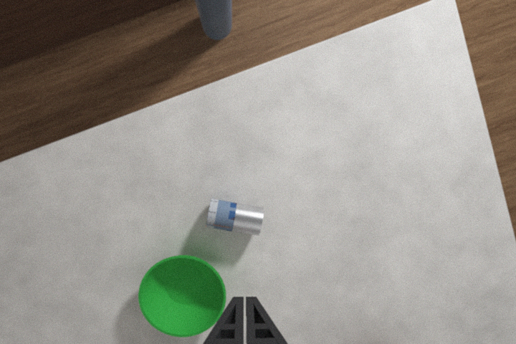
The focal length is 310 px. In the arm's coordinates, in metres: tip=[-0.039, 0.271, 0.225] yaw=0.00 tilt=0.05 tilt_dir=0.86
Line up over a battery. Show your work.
Battery: pixel (235, 217)
Where the gripper would land: (236, 186)
Offset right in the picture ≈ -0.002 m
Offset up in the picture ≈ -0.028 m
Picture right, in the arm's axes = (cos(yaw), sin(yaw)) = (cos(0.00), sin(0.00)) = (1.000, 0.000)
Picture up, in the arm's axes = (-sin(yaw), cos(yaw)) = (0.000, 1.000)
Move = offset right * picture right + offset up * picture up = -0.002 * (1.000, 0.000) + (-0.028) * (0.000, 1.000) = (-0.002, -0.028) m
Target = tip + move = (-0.039, 0.271) + (-0.002, -0.028) = (-0.041, 0.243) m
Distance to move = sqrt((-0.002)^2 + (-0.028)^2) = 0.028 m
Lined up already (within 0.02 m)? 0.028 >= 0.02, so no
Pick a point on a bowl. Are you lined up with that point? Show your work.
Bowl: pixel (182, 296)
Where the gripper would land: (236, 186)
Offset right in the picture ≈ -0.067 m
Offset up in the picture ≈ -0.135 m
Picture right, in the arm's axes = (cos(yaw), sin(yaw)) = (cos(0.00), sin(0.00)) = (1.000, 0.000)
Picture up, in the arm's axes = (-sin(yaw), cos(yaw)) = (0.000, 1.000)
Move = offset right * picture right + offset up * picture up = -0.067 * (1.000, 0.000) + (-0.135) * (0.000, 1.000) = (-0.067, -0.135) m
Target = tip + move = (-0.039, 0.271) + (-0.067, -0.135) = (-0.106, 0.136) m
Distance to move = sqrt((-0.067)^2 + (-0.135)^2) = 0.151 m
Lined up (within 0.02 m)? 0.151 >= 0.02, so no
